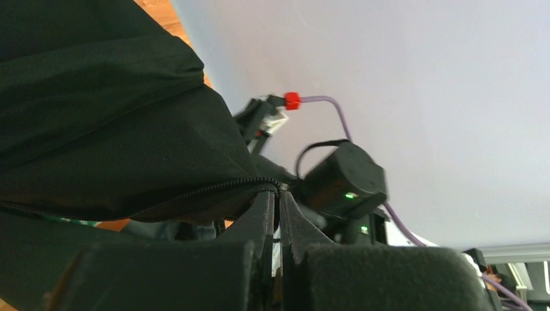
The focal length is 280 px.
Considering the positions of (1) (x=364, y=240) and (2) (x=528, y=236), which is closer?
(1) (x=364, y=240)

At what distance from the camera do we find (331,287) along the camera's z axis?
3.1 cm

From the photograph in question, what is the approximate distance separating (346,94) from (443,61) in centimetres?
20.3

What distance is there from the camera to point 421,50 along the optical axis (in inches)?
22.07

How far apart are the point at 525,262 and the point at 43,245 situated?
0.964 m

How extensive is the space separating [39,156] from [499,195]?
0.837 metres

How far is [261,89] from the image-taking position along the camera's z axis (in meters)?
0.700

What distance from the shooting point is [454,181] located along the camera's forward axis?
0.674 metres

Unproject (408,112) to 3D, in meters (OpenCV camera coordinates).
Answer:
(0.289, -0.104, 0.627)

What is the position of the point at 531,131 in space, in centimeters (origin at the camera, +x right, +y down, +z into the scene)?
(52.1, -5.5, 57.2)

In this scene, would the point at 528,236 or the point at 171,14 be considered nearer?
the point at 171,14

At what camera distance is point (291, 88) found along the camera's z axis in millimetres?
677

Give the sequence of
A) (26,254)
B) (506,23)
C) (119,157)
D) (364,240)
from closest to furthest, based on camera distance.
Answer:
(119,157) < (26,254) < (364,240) < (506,23)

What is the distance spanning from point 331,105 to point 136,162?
549 millimetres

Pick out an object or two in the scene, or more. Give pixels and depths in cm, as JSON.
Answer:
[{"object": "fabric", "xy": [97, 123], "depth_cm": 19.0}]

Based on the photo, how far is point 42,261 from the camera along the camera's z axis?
0.787 ft

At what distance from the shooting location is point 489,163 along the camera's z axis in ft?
2.065

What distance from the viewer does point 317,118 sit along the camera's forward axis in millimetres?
696
